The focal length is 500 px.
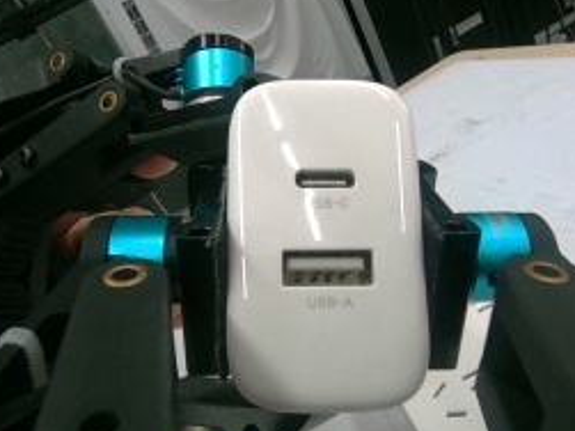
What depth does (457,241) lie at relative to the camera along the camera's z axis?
3.43 inches

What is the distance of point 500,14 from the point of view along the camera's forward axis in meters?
1.359

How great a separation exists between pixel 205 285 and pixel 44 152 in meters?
0.044

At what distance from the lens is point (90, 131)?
3.80 inches

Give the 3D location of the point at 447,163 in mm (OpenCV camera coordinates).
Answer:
(136, -44, 430)

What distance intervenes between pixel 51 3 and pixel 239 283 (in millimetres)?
1285

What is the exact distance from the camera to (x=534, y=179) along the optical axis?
1.162 ft

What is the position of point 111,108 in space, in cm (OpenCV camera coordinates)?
(-3.5, -2.1, 9.7)

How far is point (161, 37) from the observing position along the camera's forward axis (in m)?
1.683

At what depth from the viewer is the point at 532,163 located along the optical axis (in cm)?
37.4

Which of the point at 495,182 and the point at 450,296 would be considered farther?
the point at 495,182

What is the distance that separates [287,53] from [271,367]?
5.701 feet

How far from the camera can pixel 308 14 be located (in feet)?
5.551

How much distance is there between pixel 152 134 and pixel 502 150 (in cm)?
36.6

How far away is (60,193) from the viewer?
12.3cm

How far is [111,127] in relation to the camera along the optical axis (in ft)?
0.323

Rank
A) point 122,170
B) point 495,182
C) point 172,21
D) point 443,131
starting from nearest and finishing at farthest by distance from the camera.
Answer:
1. point 122,170
2. point 495,182
3. point 443,131
4. point 172,21

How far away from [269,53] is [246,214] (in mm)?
1718

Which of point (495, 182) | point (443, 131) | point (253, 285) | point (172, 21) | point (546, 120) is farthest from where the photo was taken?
point (172, 21)

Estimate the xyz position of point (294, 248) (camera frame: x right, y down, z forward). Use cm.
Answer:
(0.1, 0.6, 9.0)

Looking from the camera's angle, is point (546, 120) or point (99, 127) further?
point (546, 120)

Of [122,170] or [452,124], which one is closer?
[122,170]

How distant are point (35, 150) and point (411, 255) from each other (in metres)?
0.076
